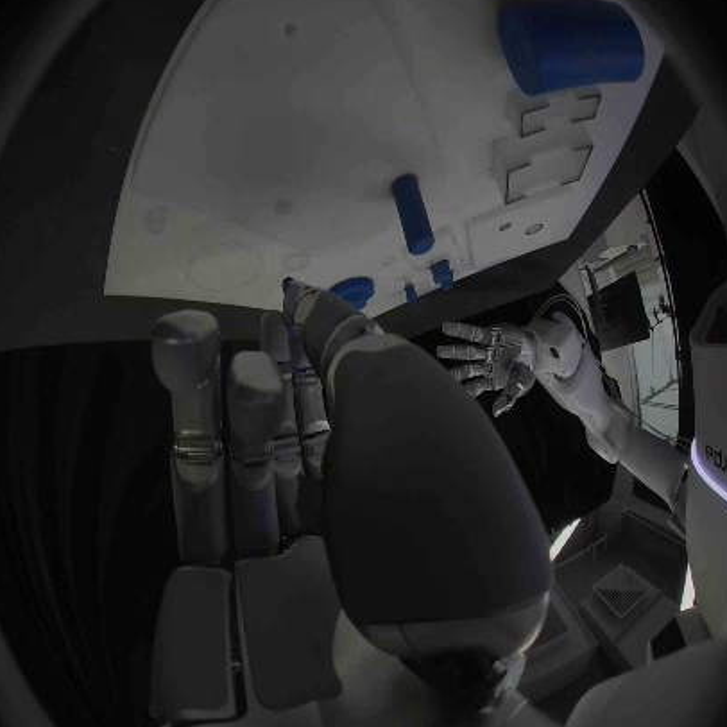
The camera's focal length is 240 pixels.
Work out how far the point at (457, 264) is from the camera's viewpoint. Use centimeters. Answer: 29.4 cm
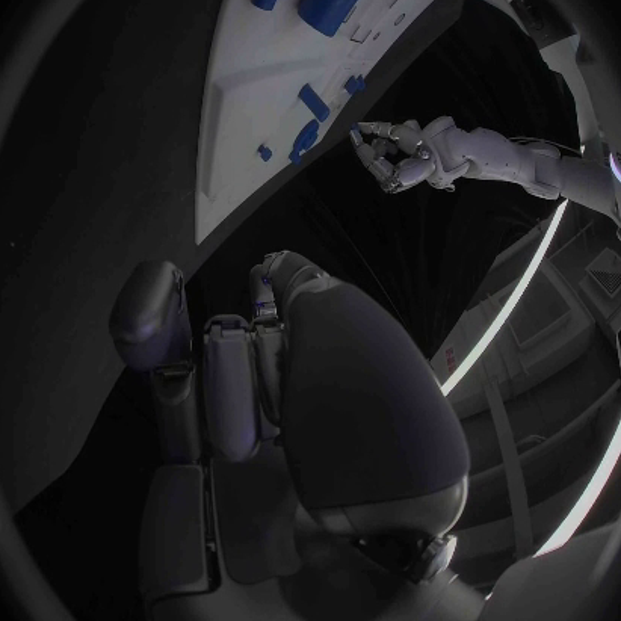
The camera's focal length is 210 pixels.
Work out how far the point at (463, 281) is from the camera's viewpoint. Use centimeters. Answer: 115.8 cm
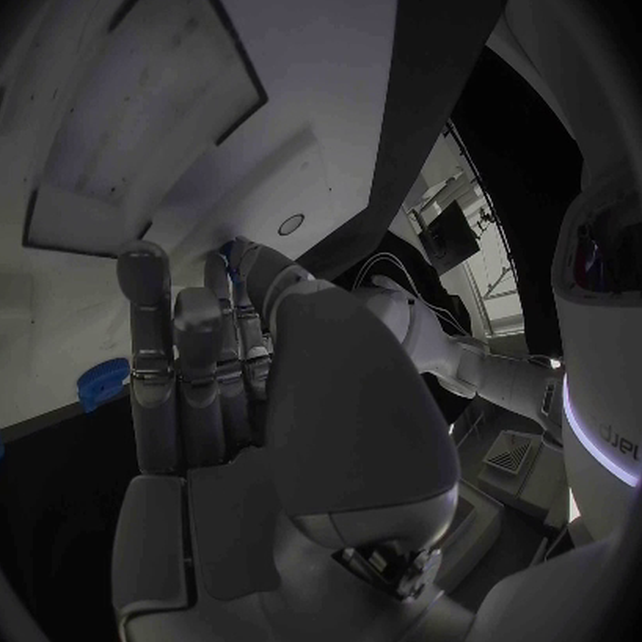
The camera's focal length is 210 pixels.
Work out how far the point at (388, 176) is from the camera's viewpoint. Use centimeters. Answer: 18.6 cm
